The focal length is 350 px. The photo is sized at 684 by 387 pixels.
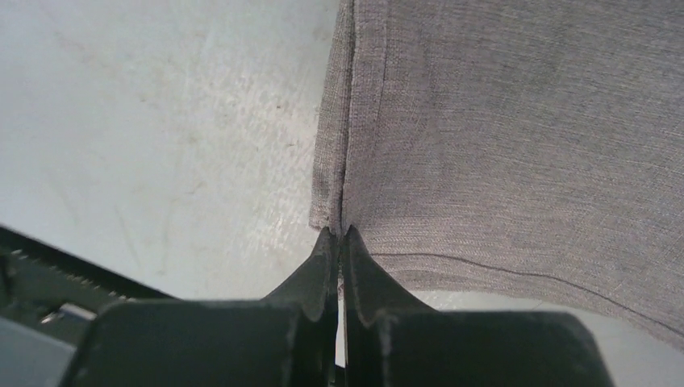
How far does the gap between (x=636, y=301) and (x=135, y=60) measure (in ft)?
0.928

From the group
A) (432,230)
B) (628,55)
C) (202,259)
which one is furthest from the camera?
(202,259)

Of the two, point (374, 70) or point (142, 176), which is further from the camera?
point (142, 176)

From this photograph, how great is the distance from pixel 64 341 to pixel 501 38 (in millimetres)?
446

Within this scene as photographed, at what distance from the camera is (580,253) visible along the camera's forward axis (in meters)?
0.176

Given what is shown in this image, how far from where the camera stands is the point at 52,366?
0.383 meters

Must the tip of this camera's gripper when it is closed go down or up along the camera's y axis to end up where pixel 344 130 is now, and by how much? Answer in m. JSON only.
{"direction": "up", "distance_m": 0.046}

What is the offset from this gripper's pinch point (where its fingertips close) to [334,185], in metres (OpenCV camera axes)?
(-0.004, -0.021, 0.027)

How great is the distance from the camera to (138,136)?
18.9cm

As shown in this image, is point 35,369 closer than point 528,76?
No

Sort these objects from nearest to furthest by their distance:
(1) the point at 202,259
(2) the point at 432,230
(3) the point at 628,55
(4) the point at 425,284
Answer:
(3) the point at 628,55 < (2) the point at 432,230 < (4) the point at 425,284 < (1) the point at 202,259

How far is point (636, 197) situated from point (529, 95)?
71 mm

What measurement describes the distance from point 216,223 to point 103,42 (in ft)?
0.363

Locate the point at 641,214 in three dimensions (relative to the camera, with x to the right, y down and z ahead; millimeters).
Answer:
(137, 10, 158)

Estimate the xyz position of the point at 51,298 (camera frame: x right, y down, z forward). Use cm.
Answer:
(-25.7, 9.2, 30.0)

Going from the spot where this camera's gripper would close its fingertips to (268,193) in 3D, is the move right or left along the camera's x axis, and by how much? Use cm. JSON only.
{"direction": "left", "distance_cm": 4.2}

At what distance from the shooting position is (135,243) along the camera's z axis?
9.49 inches

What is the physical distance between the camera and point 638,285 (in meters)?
0.177

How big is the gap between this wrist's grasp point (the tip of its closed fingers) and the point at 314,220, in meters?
0.052

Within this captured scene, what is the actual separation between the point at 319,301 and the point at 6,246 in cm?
32.4

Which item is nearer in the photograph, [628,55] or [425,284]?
[628,55]

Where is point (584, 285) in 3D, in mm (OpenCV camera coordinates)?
(129, 50, 185)

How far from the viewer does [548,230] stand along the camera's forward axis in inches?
6.85

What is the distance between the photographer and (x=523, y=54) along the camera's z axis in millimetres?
133

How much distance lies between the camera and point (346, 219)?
0.188 meters

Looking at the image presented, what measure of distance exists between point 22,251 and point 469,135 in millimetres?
339

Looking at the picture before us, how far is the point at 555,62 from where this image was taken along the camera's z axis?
0.433ft
